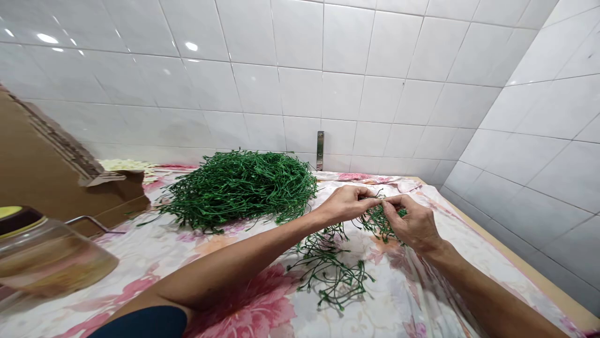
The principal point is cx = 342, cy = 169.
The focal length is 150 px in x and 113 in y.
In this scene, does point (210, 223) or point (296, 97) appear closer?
point (210, 223)

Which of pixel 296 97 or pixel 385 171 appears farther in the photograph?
pixel 385 171

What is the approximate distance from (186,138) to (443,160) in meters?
1.164

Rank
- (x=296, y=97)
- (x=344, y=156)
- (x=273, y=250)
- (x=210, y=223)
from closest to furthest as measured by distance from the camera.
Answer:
(x=273, y=250) → (x=210, y=223) → (x=296, y=97) → (x=344, y=156)

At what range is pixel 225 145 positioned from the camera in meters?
0.650

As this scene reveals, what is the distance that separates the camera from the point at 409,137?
67.1 centimetres

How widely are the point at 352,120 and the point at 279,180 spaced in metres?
0.410

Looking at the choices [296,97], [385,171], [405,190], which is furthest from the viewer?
[385,171]

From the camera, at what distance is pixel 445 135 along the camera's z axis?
2.222ft

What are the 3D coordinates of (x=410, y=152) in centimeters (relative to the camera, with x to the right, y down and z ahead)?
(31.9, -10.5, 71.4)

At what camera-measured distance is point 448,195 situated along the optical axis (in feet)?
2.728

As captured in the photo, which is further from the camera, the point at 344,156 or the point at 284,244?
the point at 344,156

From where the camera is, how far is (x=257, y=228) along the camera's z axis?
38.8cm

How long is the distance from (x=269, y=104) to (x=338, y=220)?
0.591 meters

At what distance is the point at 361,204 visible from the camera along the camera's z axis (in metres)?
0.267

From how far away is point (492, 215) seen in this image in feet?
1.999

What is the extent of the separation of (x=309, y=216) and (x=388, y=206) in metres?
0.155

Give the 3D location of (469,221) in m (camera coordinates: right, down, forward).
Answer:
(0.380, 0.209, 0.457)

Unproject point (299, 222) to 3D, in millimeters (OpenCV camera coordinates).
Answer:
(-69, 110, 236)

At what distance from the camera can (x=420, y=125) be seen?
63.9 centimetres

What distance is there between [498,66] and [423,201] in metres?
0.657

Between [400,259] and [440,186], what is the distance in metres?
0.706

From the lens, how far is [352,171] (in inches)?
29.73
